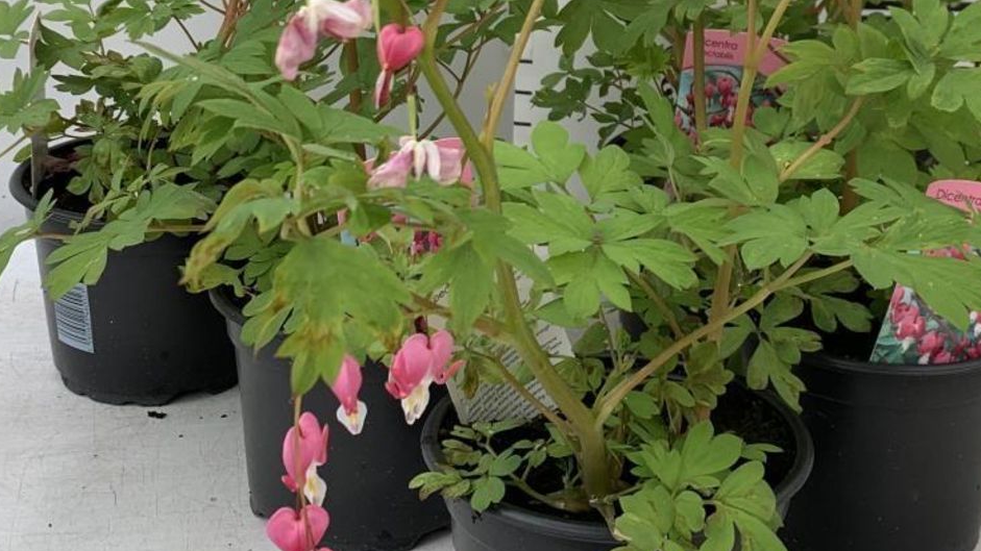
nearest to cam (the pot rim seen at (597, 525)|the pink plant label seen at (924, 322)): the pot rim
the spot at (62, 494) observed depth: 45.0 inches
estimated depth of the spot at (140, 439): 47.5 inches
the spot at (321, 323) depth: 27.5 inches
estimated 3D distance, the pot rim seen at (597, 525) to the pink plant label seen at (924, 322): 9.4 inches
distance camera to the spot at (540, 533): 35.7 inches
